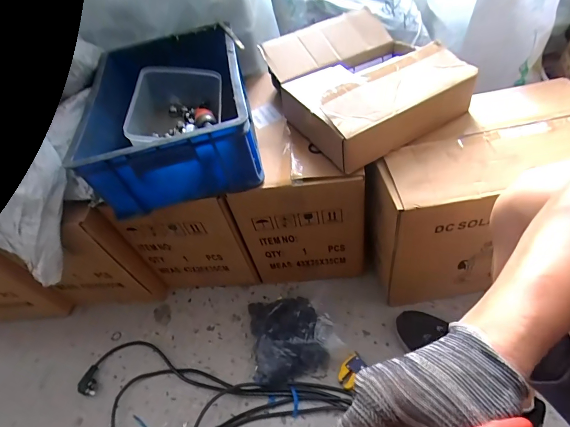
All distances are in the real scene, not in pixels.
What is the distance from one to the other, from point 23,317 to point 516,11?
140.7 cm

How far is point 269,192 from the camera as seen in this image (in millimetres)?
625

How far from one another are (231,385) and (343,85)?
65.5cm

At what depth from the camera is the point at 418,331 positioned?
0.692 meters

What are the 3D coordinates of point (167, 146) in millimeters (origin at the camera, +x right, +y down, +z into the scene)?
(-182, -103, 522)

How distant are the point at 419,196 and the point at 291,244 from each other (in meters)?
0.307

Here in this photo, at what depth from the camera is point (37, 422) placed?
2.483ft

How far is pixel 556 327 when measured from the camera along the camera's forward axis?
0.220 metres

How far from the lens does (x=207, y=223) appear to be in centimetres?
68.8

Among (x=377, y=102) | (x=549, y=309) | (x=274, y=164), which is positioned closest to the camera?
(x=549, y=309)

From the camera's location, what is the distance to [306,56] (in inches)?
28.28

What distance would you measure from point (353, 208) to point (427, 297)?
0.298 m

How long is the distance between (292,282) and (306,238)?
7.51 inches

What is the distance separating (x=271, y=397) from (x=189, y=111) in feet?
2.096

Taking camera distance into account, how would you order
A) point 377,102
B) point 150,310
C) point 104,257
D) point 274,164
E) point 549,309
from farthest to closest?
point 150,310
point 104,257
point 274,164
point 377,102
point 549,309

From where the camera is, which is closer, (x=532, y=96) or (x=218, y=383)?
(x=532, y=96)

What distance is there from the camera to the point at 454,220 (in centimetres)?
57.0

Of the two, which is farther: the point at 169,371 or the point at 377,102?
the point at 169,371

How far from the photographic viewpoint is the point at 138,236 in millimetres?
736

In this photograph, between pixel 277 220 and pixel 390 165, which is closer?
pixel 390 165

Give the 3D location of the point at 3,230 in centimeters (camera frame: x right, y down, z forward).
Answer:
(-54.1, 3.3, 65.2)

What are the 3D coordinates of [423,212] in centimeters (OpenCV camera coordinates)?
(22.4, -0.1, 54.7)

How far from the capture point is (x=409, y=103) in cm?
56.1
